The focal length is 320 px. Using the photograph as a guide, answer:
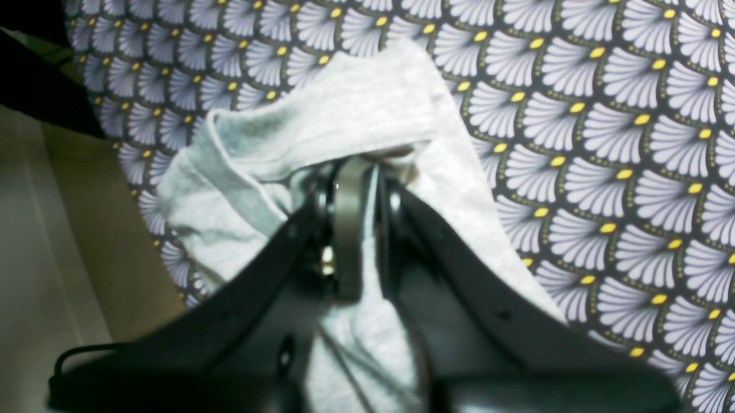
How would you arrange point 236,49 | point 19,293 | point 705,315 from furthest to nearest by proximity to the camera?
point 19,293 → point 236,49 → point 705,315

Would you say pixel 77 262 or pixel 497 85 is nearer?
pixel 497 85

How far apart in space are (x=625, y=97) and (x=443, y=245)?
0.13 metres

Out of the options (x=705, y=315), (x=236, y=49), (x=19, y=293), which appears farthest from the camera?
(x=19, y=293)

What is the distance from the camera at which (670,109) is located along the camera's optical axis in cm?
13.9

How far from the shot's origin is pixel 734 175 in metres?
0.13

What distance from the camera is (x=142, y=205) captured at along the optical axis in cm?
20.8

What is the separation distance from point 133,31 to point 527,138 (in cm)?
26.3

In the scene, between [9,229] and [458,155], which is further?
[9,229]

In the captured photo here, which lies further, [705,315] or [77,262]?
[77,262]

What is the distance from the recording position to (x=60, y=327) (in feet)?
3.65

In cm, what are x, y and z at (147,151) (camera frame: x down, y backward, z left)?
(-3.7, -20.9, 14.7)

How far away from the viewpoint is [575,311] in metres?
0.15

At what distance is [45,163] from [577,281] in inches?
69.27

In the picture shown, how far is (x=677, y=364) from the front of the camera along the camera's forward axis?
13.6 centimetres

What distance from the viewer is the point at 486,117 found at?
158 mm

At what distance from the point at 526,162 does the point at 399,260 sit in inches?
3.76

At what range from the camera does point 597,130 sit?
0.477 feet

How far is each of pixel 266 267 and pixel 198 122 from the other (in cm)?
16.8

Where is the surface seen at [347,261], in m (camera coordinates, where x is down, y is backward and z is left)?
(0.017, -0.100, 0.006)

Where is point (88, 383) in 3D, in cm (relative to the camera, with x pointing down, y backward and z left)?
(2.3, -4.1, 3.7)

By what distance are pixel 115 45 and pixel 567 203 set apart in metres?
0.30

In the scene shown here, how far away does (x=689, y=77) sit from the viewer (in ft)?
0.45
